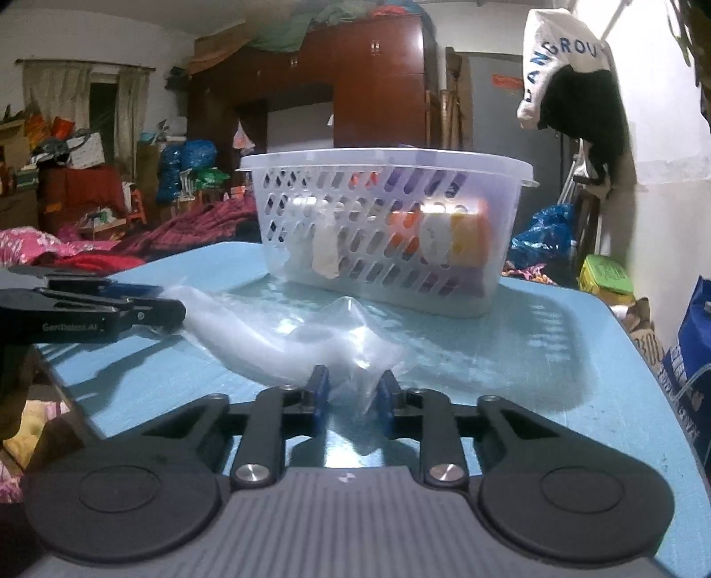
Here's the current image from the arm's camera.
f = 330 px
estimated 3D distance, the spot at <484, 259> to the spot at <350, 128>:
8 feet.
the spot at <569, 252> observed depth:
4 feet.
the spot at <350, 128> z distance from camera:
8 feet.
